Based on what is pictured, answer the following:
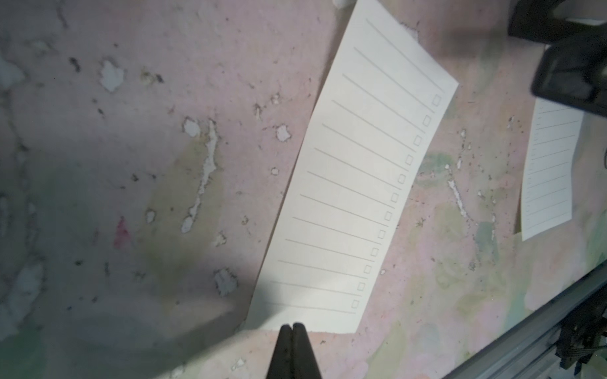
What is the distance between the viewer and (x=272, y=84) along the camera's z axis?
87 mm

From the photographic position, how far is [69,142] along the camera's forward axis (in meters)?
0.065

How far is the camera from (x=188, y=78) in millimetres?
75

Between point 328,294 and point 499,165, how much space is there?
144 millimetres

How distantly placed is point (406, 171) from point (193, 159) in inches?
4.17

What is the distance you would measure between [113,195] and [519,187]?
24.8cm

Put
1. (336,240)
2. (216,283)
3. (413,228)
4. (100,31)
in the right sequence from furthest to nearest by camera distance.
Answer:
(413,228) → (336,240) → (216,283) → (100,31)

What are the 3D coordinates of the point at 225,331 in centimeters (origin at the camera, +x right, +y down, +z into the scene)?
(-3.5, 6.0, 9.6)

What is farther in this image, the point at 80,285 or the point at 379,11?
the point at 379,11

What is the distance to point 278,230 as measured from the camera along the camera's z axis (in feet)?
0.323

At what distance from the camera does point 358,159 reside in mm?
109

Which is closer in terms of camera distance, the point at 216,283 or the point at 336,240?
the point at 216,283

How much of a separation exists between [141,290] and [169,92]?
0.068 metres

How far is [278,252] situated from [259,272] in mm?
11

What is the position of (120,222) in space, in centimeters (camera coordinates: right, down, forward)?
(-6.4, 1.1, 7.3)

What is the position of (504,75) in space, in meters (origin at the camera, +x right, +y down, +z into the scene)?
(0.120, -0.064, 0.143)

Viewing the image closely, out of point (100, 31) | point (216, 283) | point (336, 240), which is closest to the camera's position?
point (100, 31)

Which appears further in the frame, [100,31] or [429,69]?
[429,69]

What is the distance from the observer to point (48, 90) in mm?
61

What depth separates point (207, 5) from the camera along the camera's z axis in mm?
74

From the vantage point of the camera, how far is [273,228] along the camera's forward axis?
0.319ft

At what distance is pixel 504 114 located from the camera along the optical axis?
151 mm

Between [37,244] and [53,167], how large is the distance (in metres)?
0.024
